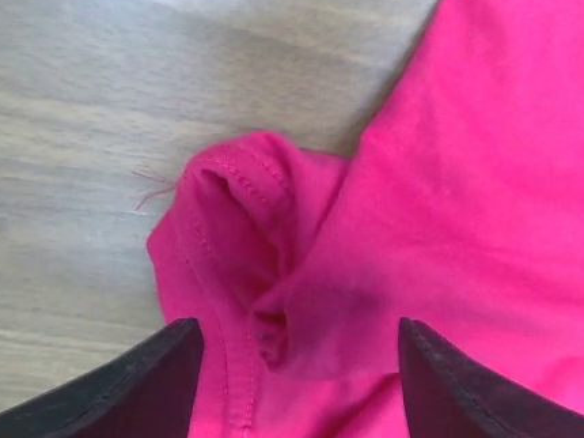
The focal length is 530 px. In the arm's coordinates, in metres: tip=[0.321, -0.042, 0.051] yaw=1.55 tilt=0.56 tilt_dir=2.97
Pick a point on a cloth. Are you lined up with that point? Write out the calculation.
Cloth: pixel (541, 201)
Going straight down, the gripper lands at: (294, 297)
Gap right in the picture: about 0.082 m
Gap up in the picture: about 0.028 m
Picture right, in the arm's axes = (cos(yaw), sin(yaw)) = (cos(1.55), sin(1.55)) = (0.021, 1.000)
Picture up, in the arm's axes = (-sin(yaw), cos(yaw)) = (-1.000, 0.021)
Move = gap right * picture right + gap up * picture up = 0.082 * (0.021, 1.000) + 0.028 * (-1.000, 0.021) = (-0.026, 0.083) m
Goal = tip + move = (0.321, -0.042) + (-0.026, 0.083) = (0.295, 0.041) m
Length of the move = sqrt((-0.026)^2 + 0.083^2) = 0.087 m
Lined up (within 0.02 m)? 0.087 >= 0.02, so no
